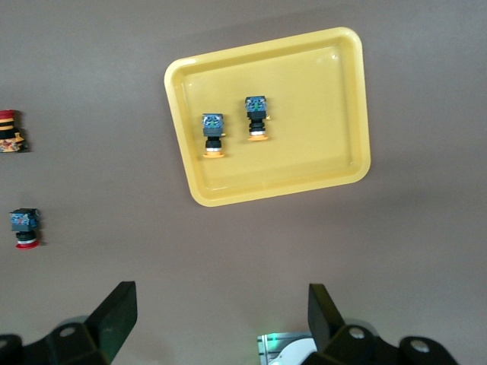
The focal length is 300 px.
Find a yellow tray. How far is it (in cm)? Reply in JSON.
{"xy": [308, 74], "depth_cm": 51.6}
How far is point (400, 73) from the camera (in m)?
0.512
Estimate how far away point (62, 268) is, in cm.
62.9
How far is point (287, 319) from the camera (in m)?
0.652
